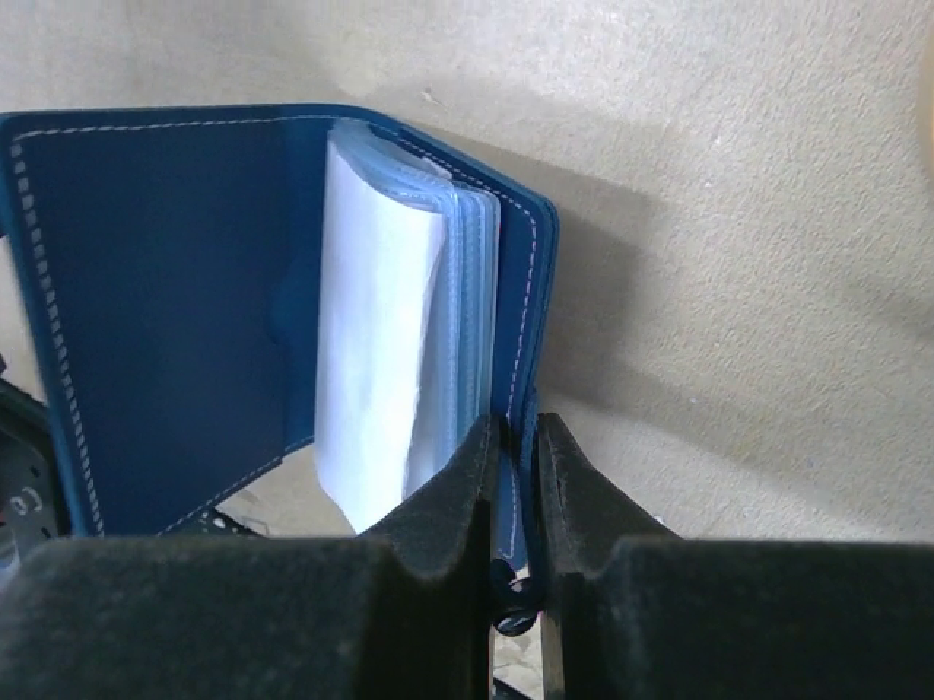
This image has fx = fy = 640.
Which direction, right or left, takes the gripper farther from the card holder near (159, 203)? right
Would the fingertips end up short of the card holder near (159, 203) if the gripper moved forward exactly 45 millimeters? no
